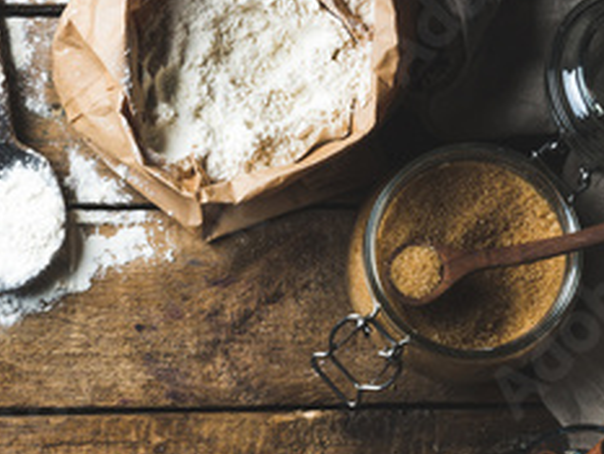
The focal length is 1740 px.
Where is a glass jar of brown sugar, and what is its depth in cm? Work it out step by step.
Position in the image: (475, 302)
Edges: (340, 395), (545, 169)
Apparent size = √((545 − 340)² + (395 − 169)²) = 305 px
Physical size ≈ 13.9 cm
Distance from the camera = focal length × physical size ÷ apparent size = 1740 × 13.9 ÷ 305 = 79.3 cm
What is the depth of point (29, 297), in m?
0.838
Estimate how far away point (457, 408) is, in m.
0.836
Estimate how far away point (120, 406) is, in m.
0.838
